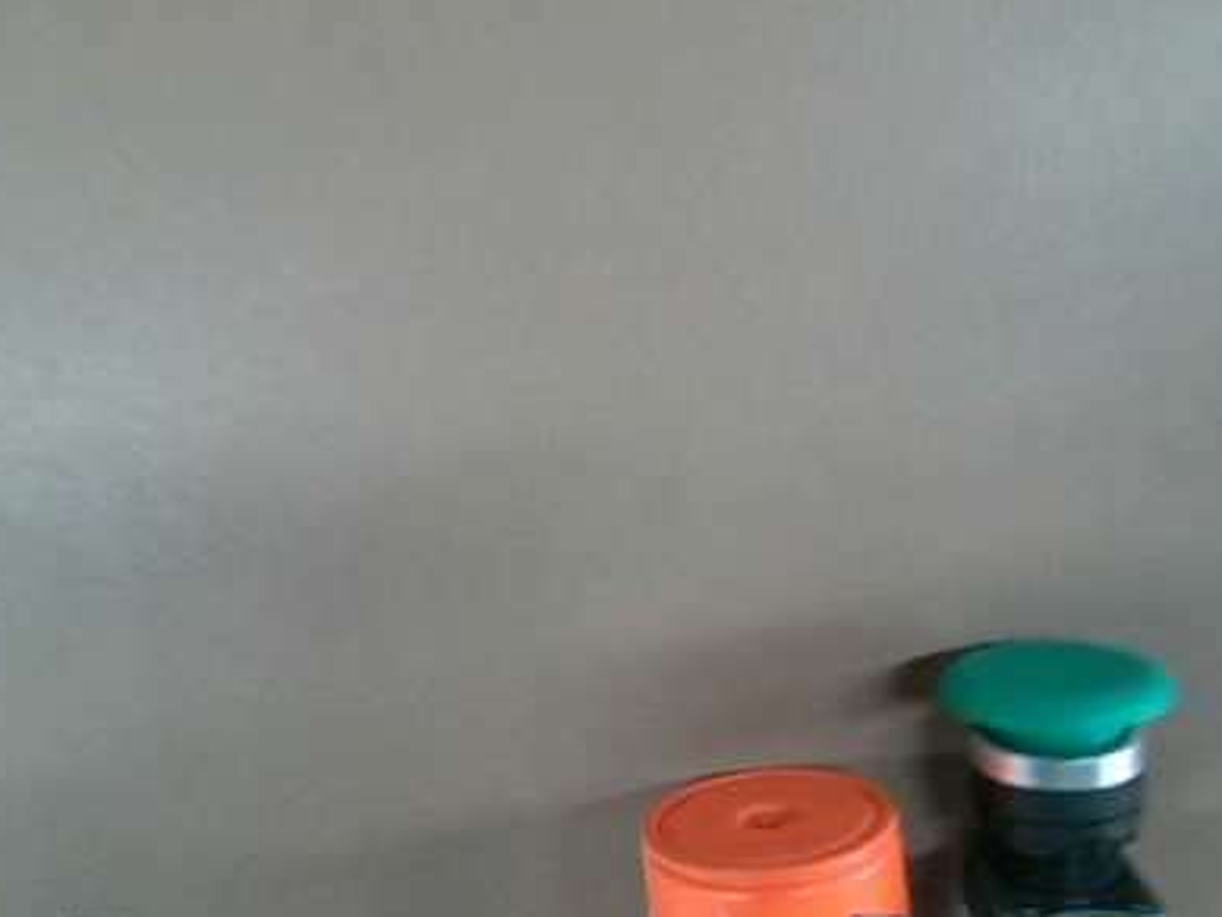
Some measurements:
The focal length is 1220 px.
If you ran np.flipud on the photo, which side would the green-capped button at (1059, 697) appear on, right or left?
[A] right
[B] left
A
If the gripper ignored the item closer to the image's bottom edge, which of the green-capped button at (1059, 697) or the orange cylinder at (760, 855) would it pick?
[A] the green-capped button
[B] the orange cylinder
A
Pushing the orange cylinder at (760, 855) in a straight line until it touches the green-capped button at (1059, 697): which way does the orange cylinder at (760, 855) travel in the camera's view, left or right?
[A] right
[B] left
A
